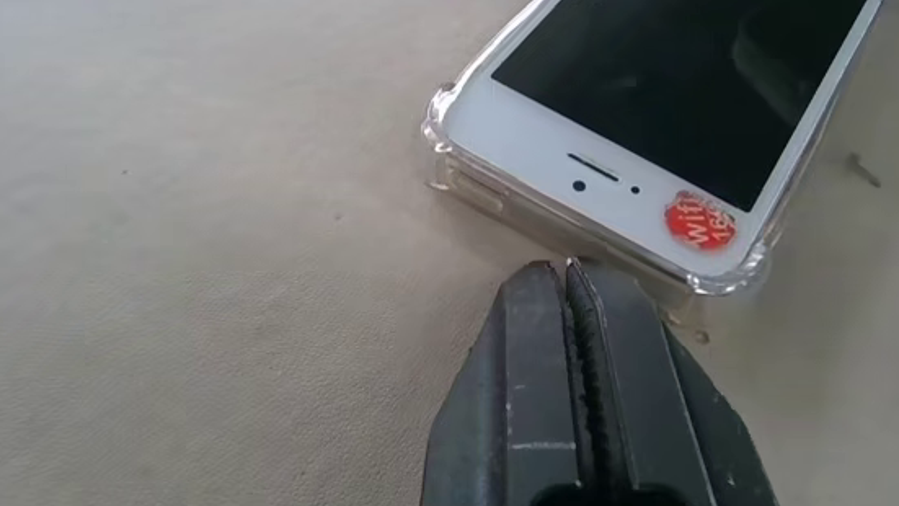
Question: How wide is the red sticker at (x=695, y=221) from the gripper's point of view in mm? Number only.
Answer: 11

